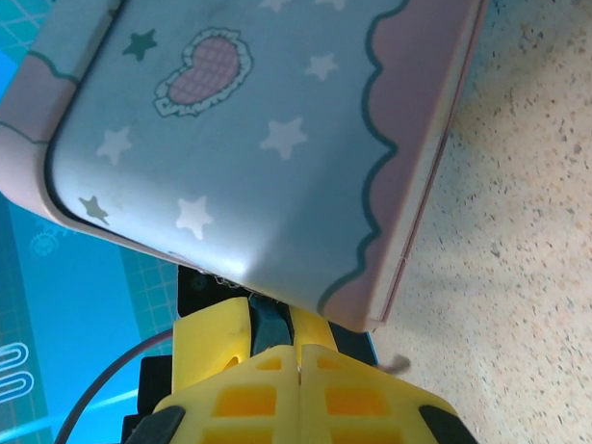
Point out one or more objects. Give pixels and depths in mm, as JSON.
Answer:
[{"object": "tiny dark bluish padlock", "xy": [269, 325], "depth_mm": 113}]

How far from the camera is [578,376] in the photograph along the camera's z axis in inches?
6.90

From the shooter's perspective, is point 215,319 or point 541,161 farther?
point 541,161

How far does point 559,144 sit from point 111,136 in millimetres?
161

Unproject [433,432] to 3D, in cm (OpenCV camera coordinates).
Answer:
(2.1, 3.2, 5.6)

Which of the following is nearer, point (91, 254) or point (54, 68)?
point (54, 68)

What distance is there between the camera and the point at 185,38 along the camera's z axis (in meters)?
0.064

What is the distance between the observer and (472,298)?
0.255m

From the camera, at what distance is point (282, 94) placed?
5.7cm

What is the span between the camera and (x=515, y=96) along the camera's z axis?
0.164 meters

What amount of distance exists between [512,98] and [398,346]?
38.3 cm

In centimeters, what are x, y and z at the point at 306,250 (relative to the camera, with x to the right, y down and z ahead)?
(0.1, 0.4, 5.4)

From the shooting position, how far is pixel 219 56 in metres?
0.061

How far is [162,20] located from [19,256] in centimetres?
84.1

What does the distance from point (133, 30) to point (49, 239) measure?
81.0 cm

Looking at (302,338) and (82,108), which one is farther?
(302,338)

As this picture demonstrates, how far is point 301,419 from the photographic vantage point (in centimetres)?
6.0

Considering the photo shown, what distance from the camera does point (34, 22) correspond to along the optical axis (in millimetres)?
495
